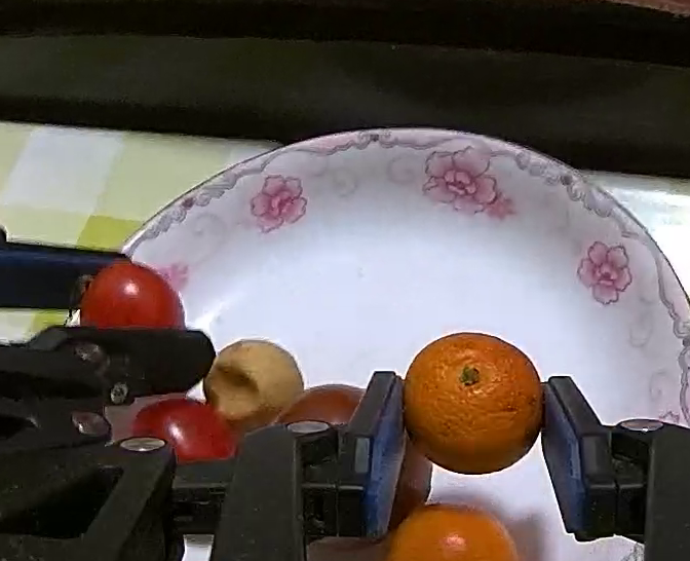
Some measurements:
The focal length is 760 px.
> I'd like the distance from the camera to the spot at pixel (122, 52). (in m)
0.305 metres
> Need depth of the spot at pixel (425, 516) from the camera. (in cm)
16.3 centimetres
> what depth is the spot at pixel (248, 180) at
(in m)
0.256 metres
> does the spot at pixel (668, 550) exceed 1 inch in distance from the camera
yes
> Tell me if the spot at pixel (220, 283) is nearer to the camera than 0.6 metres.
yes
